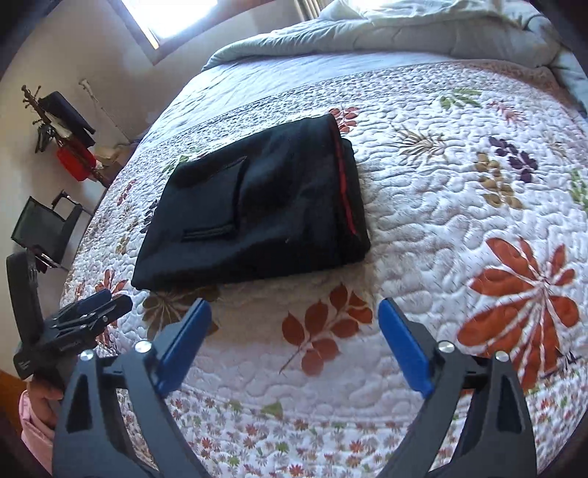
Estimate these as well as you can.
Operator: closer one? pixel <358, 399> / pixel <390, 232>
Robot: pixel <358, 399>
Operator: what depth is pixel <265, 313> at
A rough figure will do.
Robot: 209 millimetres
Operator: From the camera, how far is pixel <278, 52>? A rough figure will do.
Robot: 732 millimetres
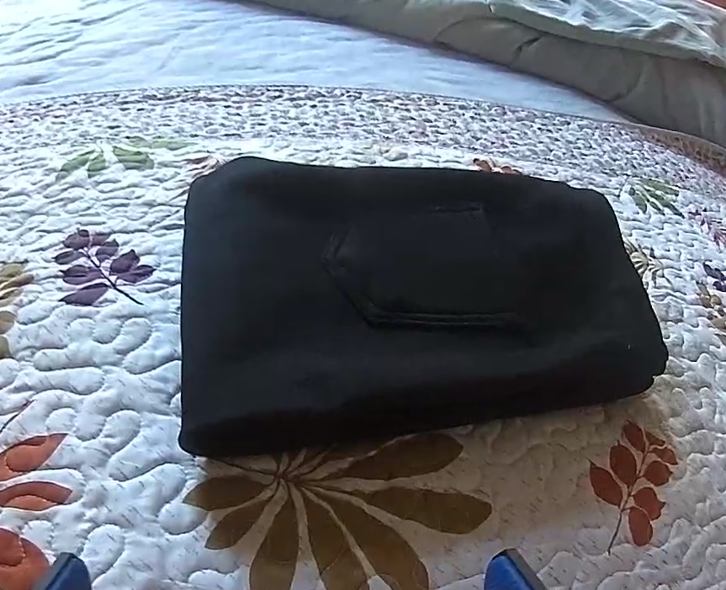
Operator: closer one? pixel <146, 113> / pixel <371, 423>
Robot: pixel <371, 423>
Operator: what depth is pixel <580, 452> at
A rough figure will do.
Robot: 285 millimetres
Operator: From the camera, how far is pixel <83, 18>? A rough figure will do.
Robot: 832 millimetres
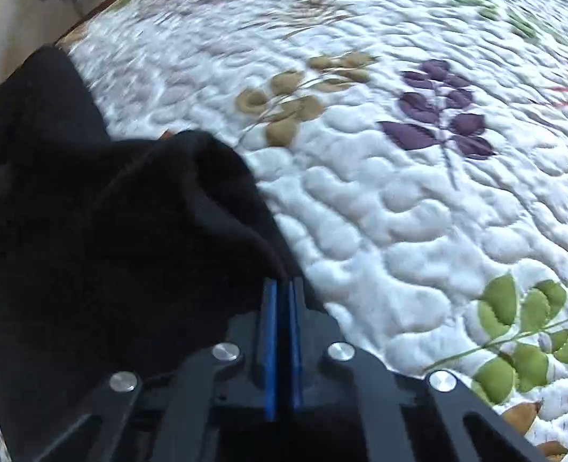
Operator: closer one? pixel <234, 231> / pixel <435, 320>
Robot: pixel <435, 320>
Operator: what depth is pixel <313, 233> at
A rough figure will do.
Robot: 133 millimetres
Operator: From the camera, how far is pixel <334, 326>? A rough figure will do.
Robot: 92 millimetres
